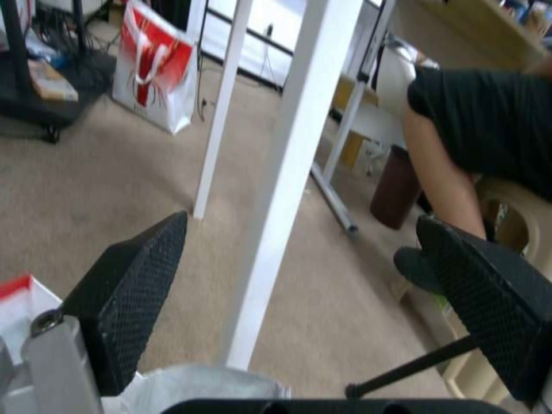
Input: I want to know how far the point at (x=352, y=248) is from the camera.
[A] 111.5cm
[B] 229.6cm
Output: A
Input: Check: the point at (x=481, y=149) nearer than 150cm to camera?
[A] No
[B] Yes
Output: B
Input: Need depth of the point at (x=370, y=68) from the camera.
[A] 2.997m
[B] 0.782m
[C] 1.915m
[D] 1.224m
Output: D
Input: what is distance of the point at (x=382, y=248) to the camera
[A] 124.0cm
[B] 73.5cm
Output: A
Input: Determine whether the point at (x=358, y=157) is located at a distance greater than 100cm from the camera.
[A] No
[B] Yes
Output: B
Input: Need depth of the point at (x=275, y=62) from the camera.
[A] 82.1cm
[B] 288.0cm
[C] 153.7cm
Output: B
